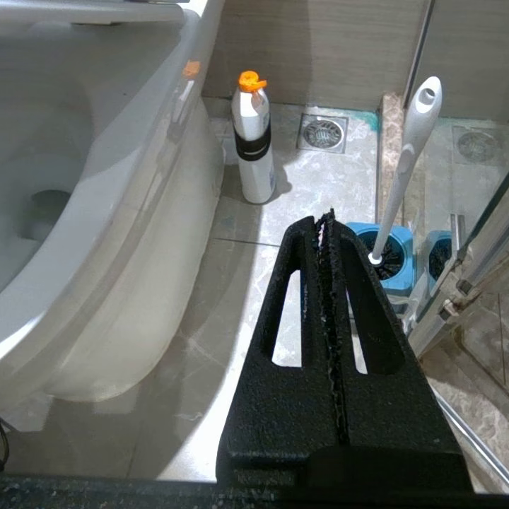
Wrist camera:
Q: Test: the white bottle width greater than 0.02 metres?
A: Yes
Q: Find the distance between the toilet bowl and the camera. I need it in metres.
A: 0.576 metres
